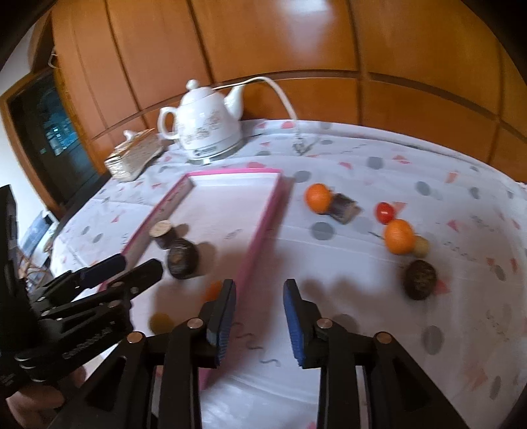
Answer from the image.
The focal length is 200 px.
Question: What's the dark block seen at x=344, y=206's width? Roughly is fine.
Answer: Approx. 3 cm.

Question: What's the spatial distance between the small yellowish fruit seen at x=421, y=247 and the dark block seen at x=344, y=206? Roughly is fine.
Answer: Approx. 11 cm.

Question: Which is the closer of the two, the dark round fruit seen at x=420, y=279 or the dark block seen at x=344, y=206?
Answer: The dark round fruit.

